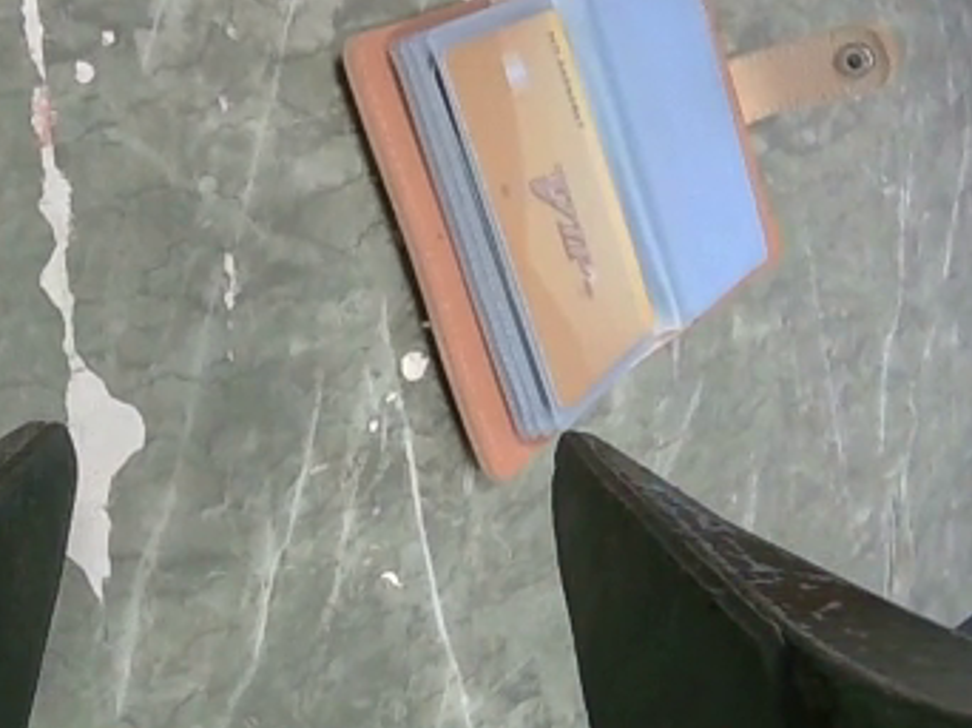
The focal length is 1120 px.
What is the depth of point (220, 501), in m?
0.21
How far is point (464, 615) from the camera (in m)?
0.25
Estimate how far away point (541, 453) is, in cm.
27.5
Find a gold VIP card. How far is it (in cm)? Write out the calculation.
Pixel: (515, 86)
Edges: (497, 29), (610, 369)
Apparent size = √((610 - 497)² + (369 - 29)²) = 358 px
Actual size ≈ 8.6 cm
Distance = focal length × actual size / apparent size = 1120 × 8.6 / 358 = 26.9 cm
